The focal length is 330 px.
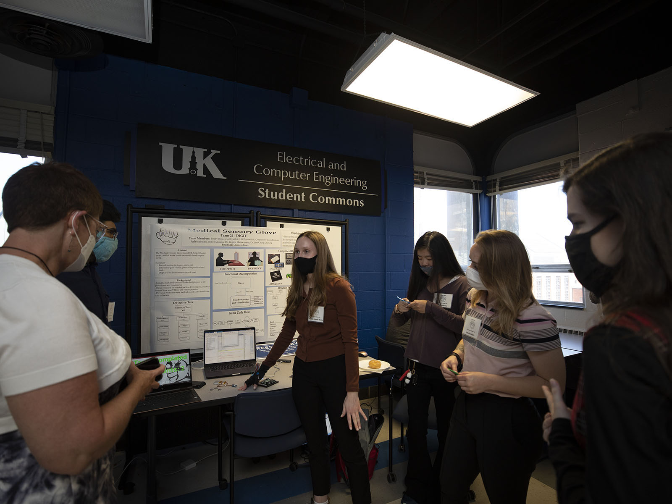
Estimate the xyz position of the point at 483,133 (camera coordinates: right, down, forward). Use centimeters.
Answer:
(214, -172, 472)

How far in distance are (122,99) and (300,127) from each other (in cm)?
155

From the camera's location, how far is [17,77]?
99.3 inches

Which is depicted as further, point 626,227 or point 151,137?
point 151,137

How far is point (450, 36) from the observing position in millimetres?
3025

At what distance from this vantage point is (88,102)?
2611 mm

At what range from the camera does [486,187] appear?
4848 millimetres

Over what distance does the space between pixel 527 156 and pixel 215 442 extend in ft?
16.1

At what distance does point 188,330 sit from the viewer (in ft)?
9.16

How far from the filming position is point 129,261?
261cm

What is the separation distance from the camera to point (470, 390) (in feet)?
4.36

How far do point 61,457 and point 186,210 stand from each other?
2.39m

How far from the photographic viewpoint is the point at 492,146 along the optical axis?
480cm

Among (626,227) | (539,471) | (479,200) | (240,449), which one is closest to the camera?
(626,227)

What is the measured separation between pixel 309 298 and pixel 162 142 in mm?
1940

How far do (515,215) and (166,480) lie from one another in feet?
15.9

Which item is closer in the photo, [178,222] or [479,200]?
[178,222]

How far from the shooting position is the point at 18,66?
2526mm

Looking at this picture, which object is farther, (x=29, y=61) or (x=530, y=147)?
(x=530, y=147)

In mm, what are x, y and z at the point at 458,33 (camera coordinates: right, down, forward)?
(1131, -2015, 3010)

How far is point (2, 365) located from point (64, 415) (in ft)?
0.52

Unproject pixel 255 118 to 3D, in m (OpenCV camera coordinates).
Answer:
(-0.78, -1.30, 3.20)

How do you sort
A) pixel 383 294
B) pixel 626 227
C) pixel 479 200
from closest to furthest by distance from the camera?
pixel 626 227
pixel 383 294
pixel 479 200
